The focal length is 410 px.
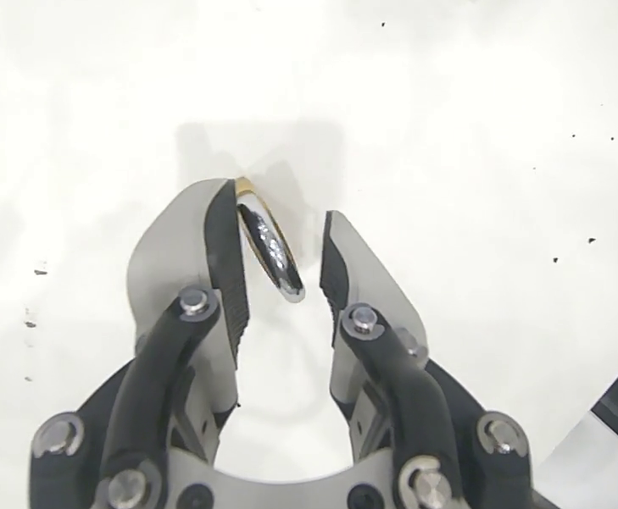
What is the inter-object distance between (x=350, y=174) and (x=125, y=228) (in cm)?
9.7

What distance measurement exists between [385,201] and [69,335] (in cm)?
14.8

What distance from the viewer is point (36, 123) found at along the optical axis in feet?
0.483

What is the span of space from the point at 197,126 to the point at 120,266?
6.6 cm

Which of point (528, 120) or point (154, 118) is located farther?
point (528, 120)

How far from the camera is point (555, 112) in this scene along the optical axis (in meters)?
0.179

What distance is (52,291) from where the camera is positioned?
0.539 ft

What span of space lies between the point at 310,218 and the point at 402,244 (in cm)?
4.3

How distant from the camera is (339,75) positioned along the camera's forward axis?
161 mm

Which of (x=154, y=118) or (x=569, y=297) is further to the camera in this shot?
(x=569, y=297)

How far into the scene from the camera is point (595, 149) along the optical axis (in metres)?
0.187

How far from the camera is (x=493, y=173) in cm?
18.2

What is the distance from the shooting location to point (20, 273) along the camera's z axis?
0.525 ft

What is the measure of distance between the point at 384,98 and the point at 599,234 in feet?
0.417

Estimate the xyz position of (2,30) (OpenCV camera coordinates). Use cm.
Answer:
(-11.6, -8.4, 13.8)

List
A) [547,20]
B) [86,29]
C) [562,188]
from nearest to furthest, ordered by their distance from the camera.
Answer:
1. [86,29]
2. [547,20]
3. [562,188]

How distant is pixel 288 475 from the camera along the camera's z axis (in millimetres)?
204

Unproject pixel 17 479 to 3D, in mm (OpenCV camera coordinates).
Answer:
(-136, 106, 183)

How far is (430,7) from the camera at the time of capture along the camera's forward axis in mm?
160

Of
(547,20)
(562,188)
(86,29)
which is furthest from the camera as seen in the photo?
(562,188)

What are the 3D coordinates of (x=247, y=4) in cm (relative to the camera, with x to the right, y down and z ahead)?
(-2.4, -9.7, 14.9)

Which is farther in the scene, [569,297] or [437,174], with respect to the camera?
[569,297]

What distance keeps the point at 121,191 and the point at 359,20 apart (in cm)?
11.8
